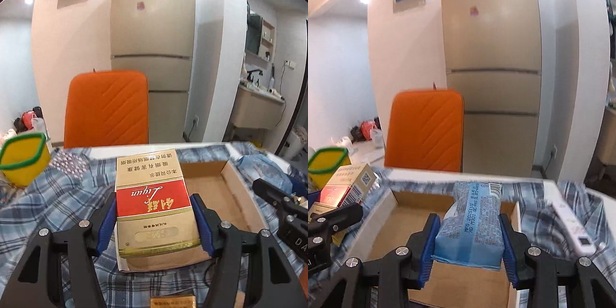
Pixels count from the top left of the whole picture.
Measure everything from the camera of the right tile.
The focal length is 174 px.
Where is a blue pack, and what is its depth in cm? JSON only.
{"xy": [471, 225], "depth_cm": 9.7}
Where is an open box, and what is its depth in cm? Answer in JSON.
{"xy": [440, 282], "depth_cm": 20.9}
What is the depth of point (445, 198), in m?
0.296
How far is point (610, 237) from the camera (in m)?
0.225
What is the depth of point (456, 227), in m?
0.097
